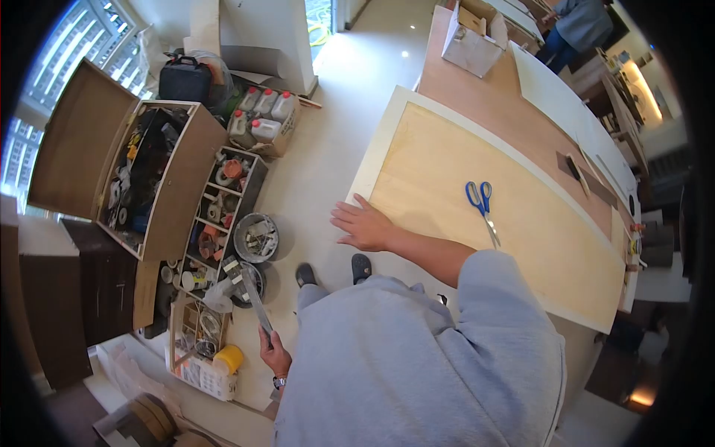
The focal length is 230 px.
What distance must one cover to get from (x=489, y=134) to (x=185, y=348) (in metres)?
2.004

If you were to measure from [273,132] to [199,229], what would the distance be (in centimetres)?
70.4

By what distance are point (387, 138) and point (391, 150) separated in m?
0.036

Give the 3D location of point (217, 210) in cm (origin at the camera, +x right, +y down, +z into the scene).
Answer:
(-77.6, -8.9, 118.9)

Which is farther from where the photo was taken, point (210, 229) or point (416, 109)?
point (210, 229)

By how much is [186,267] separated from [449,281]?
1.353 metres

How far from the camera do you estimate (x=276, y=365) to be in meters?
0.461

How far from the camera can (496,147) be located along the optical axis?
1.945 ft

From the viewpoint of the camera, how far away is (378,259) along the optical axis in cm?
129.1

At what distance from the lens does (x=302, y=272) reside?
4.166 ft

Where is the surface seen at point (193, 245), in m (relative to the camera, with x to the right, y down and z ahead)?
(-0.917, 0.117, 1.121)

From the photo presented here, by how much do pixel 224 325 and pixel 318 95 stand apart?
1680 millimetres

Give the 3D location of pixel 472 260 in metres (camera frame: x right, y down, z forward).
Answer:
(0.184, 0.053, 0.307)

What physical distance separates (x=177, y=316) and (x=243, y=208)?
1.018m

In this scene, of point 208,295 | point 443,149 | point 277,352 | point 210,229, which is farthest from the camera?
point 210,229

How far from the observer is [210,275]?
112.6 cm

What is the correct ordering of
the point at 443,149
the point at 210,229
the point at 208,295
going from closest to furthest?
the point at 443,149 < the point at 208,295 < the point at 210,229

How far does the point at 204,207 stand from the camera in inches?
45.09

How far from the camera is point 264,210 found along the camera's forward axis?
1.377 meters

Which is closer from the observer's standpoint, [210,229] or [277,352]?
[277,352]

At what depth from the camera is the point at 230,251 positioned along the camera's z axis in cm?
112.0

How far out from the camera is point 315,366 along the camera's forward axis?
282mm

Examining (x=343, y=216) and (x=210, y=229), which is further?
(x=210, y=229)
